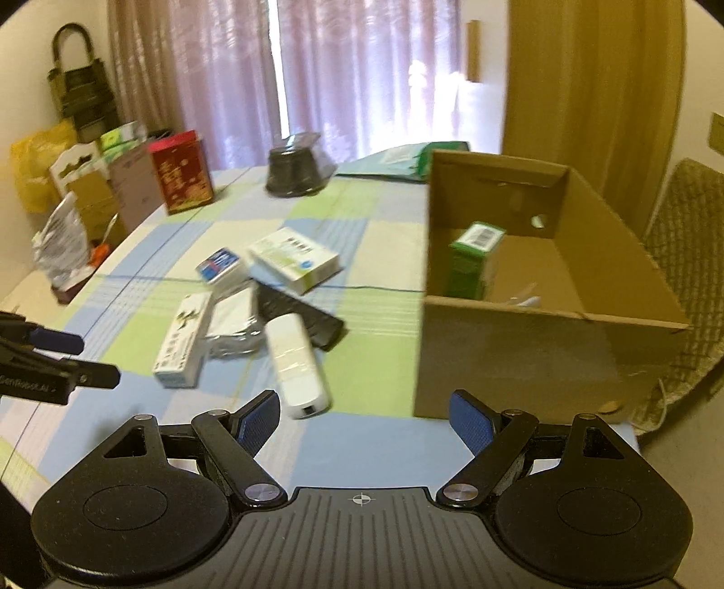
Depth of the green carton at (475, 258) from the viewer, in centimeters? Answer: 25.3 cm from the camera.
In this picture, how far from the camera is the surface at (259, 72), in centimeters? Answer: The camera is 123.9 cm from the surface at (259, 72).
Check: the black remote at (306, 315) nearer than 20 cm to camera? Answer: no
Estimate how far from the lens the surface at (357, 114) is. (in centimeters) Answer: It's roughly 138.7 cm from the lens.
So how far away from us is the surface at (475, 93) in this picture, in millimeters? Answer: Around 905 mm.
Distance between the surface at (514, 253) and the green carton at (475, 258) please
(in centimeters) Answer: Looks like 24.0 cm.
